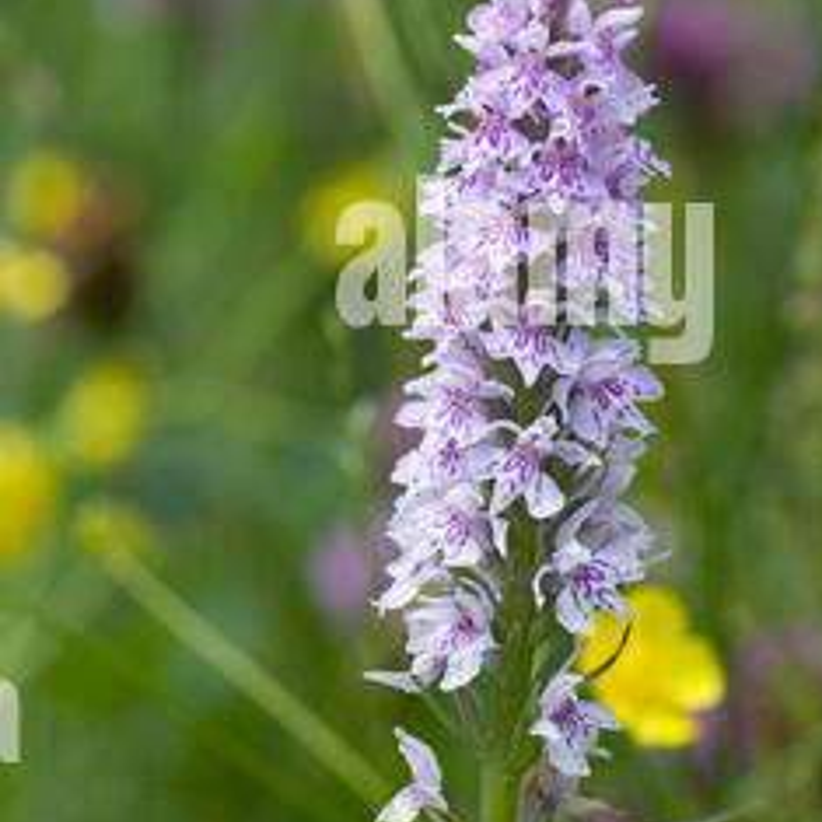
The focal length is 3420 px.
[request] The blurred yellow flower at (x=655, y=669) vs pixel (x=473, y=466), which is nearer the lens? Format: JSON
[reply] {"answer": "pixel (x=473, y=466)"}
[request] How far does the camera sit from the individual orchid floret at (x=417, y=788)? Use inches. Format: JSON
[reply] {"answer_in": 13.5}
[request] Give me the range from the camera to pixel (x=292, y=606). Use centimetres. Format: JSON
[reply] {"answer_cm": 60.6}
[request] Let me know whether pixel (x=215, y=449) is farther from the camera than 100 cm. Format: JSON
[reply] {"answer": false}
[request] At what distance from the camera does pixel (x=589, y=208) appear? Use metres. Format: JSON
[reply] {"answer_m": 0.329}
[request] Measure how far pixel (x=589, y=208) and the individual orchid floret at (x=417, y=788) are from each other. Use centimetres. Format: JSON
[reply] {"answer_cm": 6.2}
